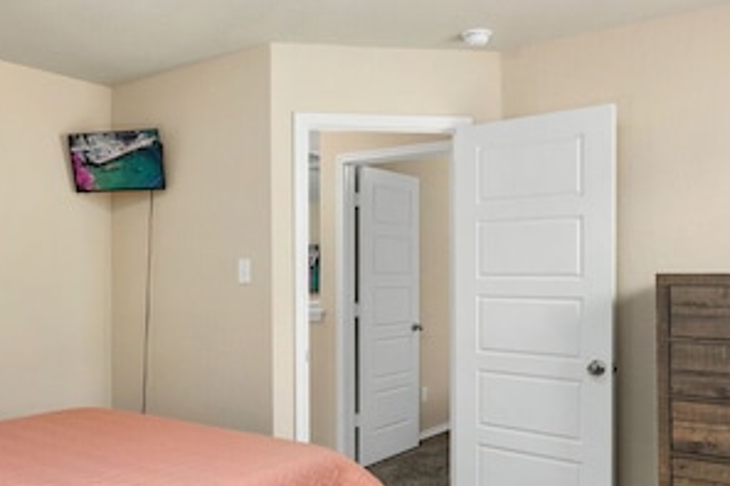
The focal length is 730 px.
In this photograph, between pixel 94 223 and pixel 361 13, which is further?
pixel 94 223

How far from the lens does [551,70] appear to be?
346 centimetres

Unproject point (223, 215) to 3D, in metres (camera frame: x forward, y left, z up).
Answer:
(3.53, 0.69, 0.13)

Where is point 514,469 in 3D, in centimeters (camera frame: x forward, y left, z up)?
(327, -66, -102)

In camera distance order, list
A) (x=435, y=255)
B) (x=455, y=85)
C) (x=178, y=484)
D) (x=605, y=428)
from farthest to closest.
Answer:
(x=435, y=255)
(x=455, y=85)
(x=605, y=428)
(x=178, y=484)

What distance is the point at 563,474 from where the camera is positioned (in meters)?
3.13

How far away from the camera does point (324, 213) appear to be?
4818 millimetres

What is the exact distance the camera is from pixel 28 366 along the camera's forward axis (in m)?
3.60

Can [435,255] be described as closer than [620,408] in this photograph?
No

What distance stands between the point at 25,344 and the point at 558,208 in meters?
2.65

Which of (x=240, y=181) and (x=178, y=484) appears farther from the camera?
(x=240, y=181)

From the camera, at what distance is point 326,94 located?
11.3 ft

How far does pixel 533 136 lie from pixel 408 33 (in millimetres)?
711

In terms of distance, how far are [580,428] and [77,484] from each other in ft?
6.64

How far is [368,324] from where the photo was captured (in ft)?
15.6

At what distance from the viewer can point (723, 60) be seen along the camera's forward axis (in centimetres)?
305

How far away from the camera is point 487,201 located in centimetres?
336

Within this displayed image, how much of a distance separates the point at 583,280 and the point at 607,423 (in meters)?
0.59

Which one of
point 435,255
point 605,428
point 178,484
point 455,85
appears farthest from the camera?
point 435,255

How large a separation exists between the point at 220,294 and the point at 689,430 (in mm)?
2088

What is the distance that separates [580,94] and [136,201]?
229 cm

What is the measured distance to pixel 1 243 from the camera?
3509 mm

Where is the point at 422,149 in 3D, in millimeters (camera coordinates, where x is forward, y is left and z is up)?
(4265, -319, 527)
